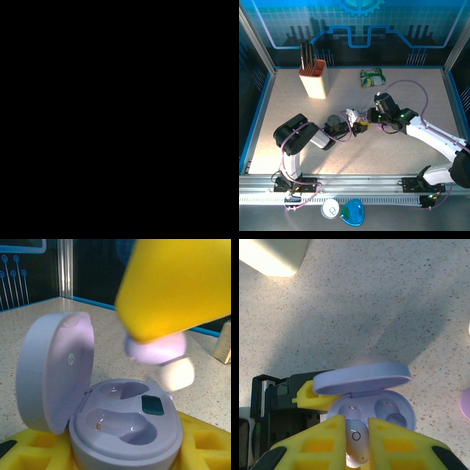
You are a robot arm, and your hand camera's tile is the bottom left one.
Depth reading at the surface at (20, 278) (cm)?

57.8

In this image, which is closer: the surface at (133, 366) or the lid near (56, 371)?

lid near (56, 371)

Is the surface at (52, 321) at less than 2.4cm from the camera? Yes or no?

No.

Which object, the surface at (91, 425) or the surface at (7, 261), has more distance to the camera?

surface at (7, 261)

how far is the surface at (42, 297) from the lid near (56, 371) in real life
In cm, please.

69.3

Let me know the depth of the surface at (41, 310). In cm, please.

55.9

